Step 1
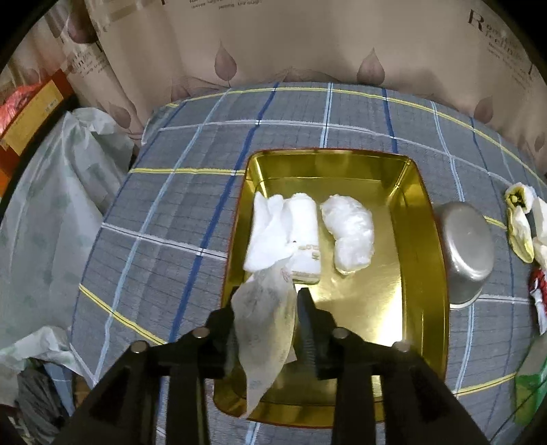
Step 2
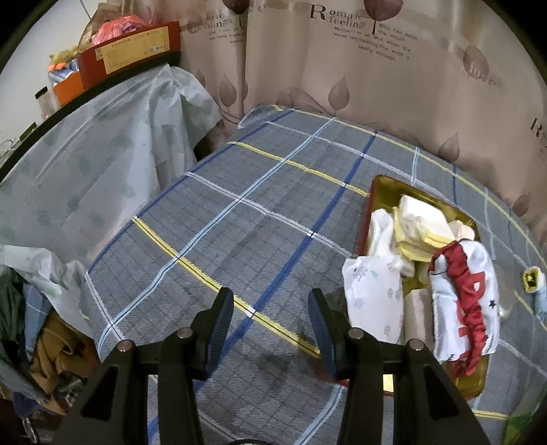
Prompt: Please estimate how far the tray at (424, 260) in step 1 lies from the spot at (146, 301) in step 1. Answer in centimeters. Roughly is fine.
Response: 29

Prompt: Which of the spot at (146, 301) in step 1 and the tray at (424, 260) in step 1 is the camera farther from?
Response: spot at (146, 301) in step 1

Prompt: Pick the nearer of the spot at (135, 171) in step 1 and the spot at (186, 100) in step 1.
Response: spot at (135, 171) in step 1

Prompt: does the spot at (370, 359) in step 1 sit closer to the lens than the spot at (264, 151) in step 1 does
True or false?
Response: True

